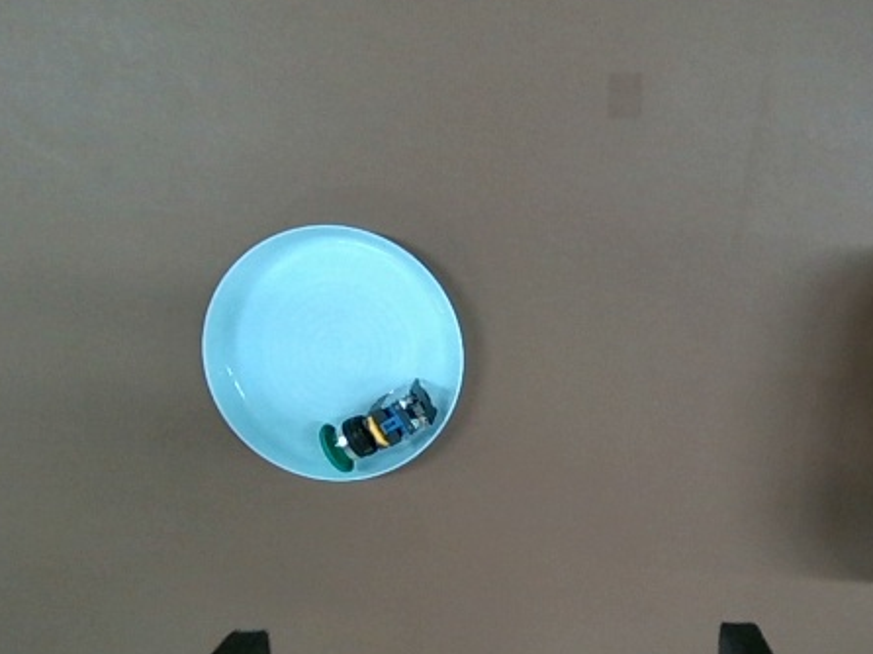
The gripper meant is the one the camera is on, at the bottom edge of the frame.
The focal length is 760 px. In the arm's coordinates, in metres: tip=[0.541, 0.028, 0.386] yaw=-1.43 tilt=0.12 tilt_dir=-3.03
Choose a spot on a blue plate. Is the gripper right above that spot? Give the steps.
Blue plate: at (327, 318)
Spot straight below the gripper: (535, 330)
Error right in the image ≈ -0.148 m
Error up in the image ≈ 0.014 m
Image right, in the arm's axes = (cos(yaw), sin(yaw)) = (cos(-1.43), sin(-1.43)) = (0.140, -0.990)
Image up, in the arm's axes = (-sin(yaw), cos(yaw)) = (0.990, 0.140)
Move = error right × image right + error up × image up = -0.148 × (0.140, -0.990) + 0.014 × (0.990, 0.140) = (-0.007, 0.148) m
Target = tip + move = (0.541, 0.028) + (-0.007, 0.148) = (0.534, 0.176) m
Distance to move = √((-0.007)² + 0.148²) = 0.148 m
Lined up (within 0.02 m)? 0.148 ≥ 0.02, so no
